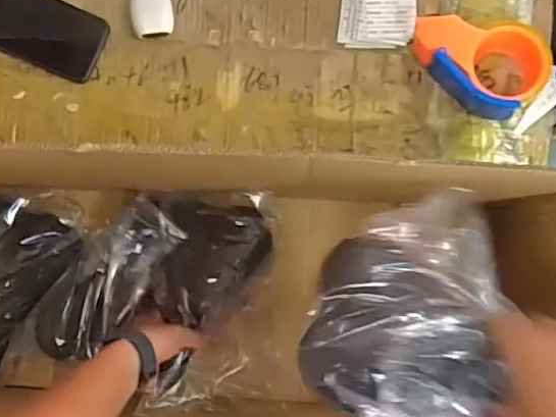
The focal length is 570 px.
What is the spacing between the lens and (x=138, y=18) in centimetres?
64.6

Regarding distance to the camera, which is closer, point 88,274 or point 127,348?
point 127,348

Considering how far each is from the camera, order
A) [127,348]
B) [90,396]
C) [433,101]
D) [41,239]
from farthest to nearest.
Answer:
[41,239] → [433,101] → [127,348] → [90,396]

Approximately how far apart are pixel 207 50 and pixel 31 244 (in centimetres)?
33.6

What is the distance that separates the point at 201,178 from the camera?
0.619 meters

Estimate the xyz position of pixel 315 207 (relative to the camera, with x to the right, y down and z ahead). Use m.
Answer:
(0.056, -0.001, 0.851)

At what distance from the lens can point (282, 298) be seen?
33.34 inches

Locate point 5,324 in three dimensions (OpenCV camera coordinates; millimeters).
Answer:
(-376, 161, 785)

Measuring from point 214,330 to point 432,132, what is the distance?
361 millimetres

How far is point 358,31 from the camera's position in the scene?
0.656 m

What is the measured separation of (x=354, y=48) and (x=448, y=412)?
409mm

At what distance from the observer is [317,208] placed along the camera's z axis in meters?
0.850

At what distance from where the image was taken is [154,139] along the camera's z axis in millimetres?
657

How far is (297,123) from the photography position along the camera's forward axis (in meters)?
0.654

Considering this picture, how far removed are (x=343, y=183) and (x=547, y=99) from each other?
0.830ft

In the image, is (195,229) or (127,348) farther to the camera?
(195,229)

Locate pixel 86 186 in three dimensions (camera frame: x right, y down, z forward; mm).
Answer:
(-212, -25, 631)

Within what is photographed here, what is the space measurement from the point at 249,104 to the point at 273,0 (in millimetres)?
127

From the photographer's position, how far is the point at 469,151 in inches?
25.30

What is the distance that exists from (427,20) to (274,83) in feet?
0.593

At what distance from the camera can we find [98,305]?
2.485 feet

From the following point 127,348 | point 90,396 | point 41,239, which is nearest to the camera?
point 90,396
